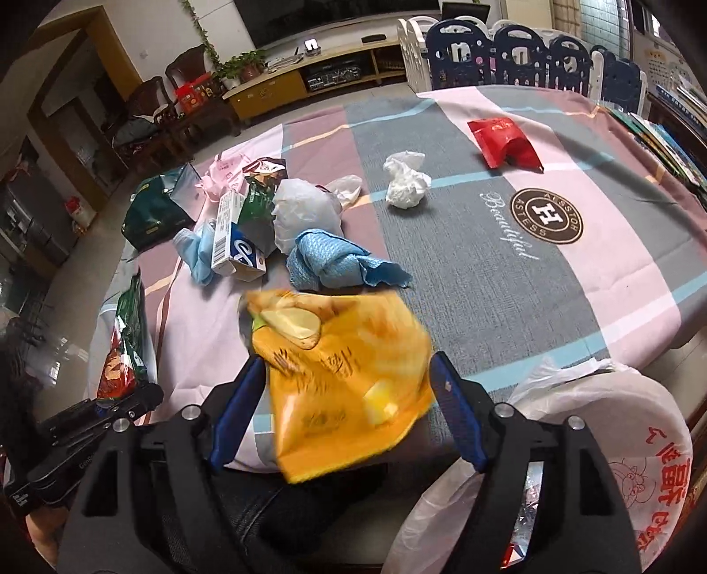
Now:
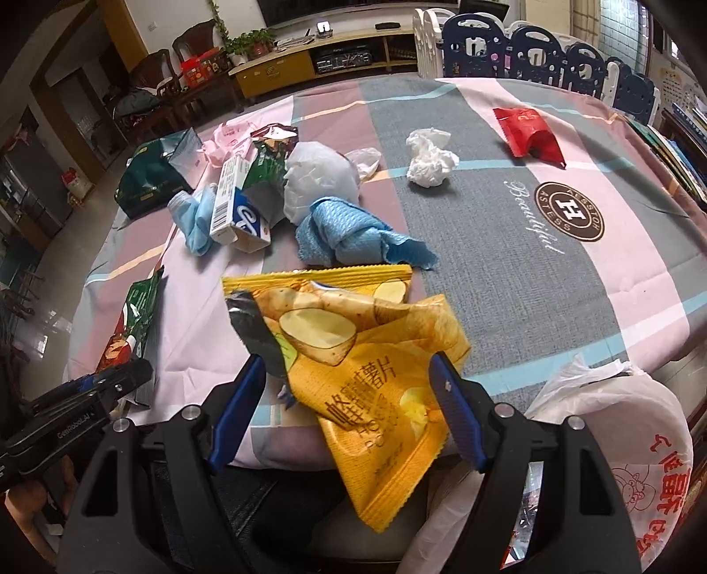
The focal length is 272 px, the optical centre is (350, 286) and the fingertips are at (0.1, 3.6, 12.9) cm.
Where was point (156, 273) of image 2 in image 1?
[166, 302]
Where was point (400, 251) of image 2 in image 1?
[377, 274]
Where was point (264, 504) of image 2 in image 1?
[270, 506]
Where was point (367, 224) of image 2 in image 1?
[345, 252]
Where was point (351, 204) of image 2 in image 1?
[332, 234]
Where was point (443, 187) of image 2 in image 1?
[421, 206]
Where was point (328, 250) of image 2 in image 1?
[314, 277]
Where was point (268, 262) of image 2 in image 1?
[266, 288]
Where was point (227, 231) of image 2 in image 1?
[227, 264]
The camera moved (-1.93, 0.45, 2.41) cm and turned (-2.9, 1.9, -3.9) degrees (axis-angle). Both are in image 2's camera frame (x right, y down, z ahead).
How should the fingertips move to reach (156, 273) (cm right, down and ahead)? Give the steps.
Same point in image 1: (166, 302)
Lens distortion: too large to triangulate
Depth ≈ 23.1 cm
Right of the camera ≈ -20.2 cm
Down from the camera ≈ -1.4 cm
From the fingertips = (right, down, depth) - fingertips = (-20.2, -1.4, 23.1) - (0.1, 3.6, 12.9) = (-20.3, -5.0, 10.2) cm
Between the fingers? no
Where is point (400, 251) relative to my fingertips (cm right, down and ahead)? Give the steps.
Same point in image 1: (377, 274)
Lens distortion: small
Corrected for the turn = (377, 274) rotated by (2.9, -1.9, 3.9) degrees = (369, 262)
Shift in x = 369 - 400 = -31 px
Pixels from centre = 369 - 350 = 19 px
Depth = (focal length × move right - pixels from centre × move ahead) / shift = (272 × (-1.93) - 19 × 2.41) / (-31) = (-524.96 - 45.79) / (-31) = -570.75 / (-31) = 18.4 cm
Right of the camera = (x - centre x) × depth / focal length = (400 - 350) × 18.4 / 272 = 3.4 cm
Down from the camera = (y - centre y) × depth / focal length = (251 - 286) × 18.4 / 272 = -2.4 cm
From the fingertips = (right, down, depth) - fingertips = (3.4, -2.4, 18.4) - (0.1, 3.6, 12.9) = (3.3, -6.0, 5.5) cm
Between the fingers? no
